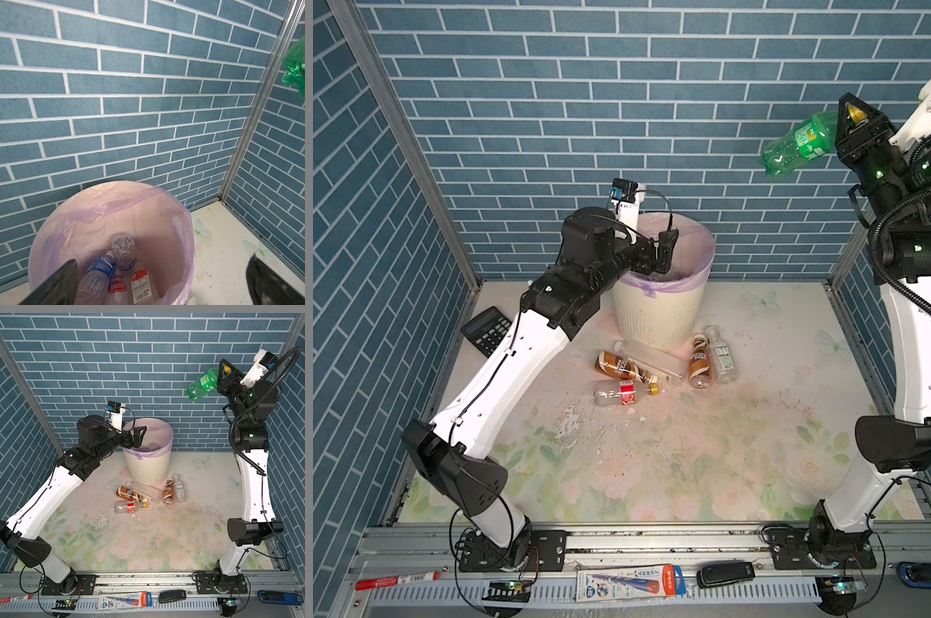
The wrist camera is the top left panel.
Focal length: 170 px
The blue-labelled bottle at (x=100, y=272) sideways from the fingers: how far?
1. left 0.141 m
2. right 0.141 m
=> 1
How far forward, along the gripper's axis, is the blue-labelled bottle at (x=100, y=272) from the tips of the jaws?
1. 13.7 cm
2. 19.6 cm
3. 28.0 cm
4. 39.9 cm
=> 2
